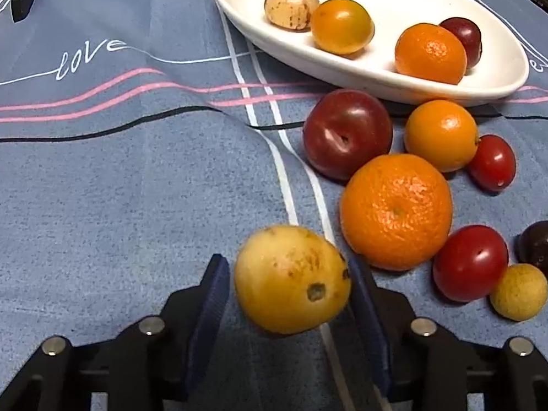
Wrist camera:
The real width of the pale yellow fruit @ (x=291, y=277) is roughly 36 mm.
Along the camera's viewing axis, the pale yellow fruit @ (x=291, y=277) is 95 mm out.
